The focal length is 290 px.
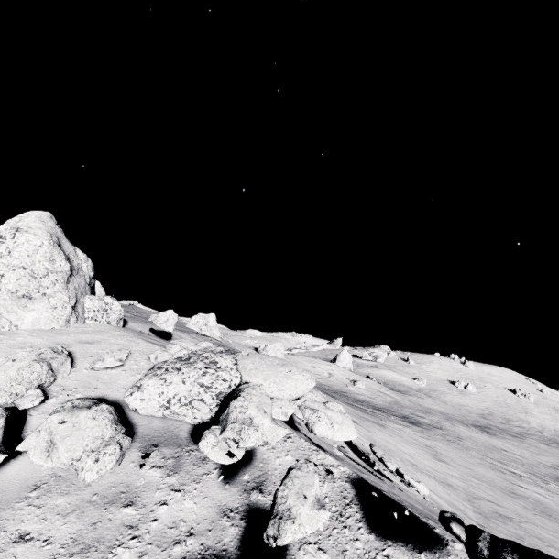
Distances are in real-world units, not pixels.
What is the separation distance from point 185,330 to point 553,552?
14907 millimetres

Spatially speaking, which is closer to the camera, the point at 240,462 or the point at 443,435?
the point at 240,462

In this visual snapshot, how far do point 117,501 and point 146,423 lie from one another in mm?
1104

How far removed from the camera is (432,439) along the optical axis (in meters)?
22.5

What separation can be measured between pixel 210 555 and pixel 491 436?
5347 centimetres

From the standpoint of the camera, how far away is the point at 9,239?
19.5ft

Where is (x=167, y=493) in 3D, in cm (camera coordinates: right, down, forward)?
(-119, 229, 313)

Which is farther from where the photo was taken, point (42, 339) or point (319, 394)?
point (319, 394)

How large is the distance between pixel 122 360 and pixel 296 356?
128 feet

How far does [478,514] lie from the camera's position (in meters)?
9.41

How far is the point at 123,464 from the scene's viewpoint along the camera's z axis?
3360mm

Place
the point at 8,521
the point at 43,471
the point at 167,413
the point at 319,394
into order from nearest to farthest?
the point at 8,521 < the point at 43,471 < the point at 167,413 < the point at 319,394

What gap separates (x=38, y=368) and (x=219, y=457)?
9.75 feet

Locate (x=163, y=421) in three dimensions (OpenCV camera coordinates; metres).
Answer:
(-1.61, 2.00, 4.10)

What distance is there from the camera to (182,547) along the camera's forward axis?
2.67m

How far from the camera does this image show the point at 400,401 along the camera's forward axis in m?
40.2

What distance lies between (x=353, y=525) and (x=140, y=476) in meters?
2.40

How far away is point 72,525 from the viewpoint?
2.68m

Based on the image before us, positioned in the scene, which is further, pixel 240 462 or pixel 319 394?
pixel 319 394

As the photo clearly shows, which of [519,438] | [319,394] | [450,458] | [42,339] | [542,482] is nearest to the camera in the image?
[42,339]

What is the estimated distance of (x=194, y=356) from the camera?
17.4ft

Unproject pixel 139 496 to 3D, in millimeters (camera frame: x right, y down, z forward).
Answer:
(-1443, 2258, 3043)

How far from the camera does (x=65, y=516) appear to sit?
8.98 ft
